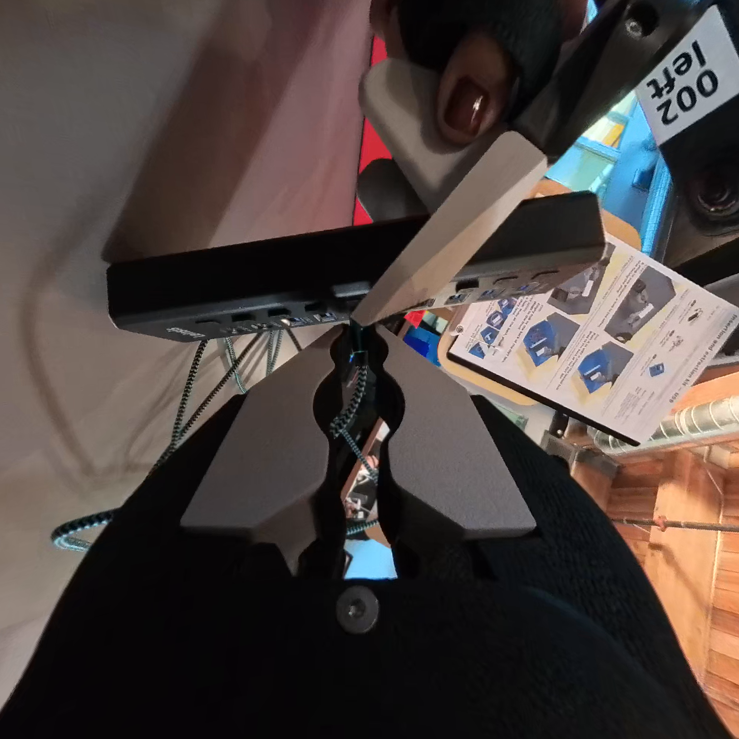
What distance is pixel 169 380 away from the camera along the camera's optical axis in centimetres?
20.0

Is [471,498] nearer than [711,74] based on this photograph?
Yes

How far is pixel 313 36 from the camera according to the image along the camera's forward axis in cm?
16.7

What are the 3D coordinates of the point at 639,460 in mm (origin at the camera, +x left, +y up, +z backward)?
(-2775, -932, -3867)

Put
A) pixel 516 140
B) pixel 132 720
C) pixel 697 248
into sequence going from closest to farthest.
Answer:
pixel 132 720
pixel 516 140
pixel 697 248

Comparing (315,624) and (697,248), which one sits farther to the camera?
(697,248)

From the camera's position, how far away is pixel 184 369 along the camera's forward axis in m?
0.21

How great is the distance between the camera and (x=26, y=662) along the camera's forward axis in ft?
0.67

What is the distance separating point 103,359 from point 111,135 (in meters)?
0.09

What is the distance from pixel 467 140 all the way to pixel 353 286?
52 millimetres

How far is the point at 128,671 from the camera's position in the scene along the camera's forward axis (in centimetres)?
4.5

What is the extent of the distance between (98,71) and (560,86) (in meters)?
0.12

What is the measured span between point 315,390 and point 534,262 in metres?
0.08

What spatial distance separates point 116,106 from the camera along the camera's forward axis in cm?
10.3

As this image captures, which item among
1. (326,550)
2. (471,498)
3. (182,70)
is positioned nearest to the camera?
(471,498)

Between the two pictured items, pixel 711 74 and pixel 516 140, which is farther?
pixel 711 74

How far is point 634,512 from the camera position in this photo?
361.3cm

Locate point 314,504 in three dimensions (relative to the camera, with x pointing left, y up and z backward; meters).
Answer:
(0.011, -0.026, -0.071)

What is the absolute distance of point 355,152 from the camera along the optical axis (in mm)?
281

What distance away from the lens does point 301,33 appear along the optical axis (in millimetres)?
158

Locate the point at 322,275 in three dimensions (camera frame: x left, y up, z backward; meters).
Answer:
(0.015, 0.031, -0.118)

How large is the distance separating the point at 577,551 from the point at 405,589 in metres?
0.03

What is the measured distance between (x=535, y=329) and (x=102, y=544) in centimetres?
66.5
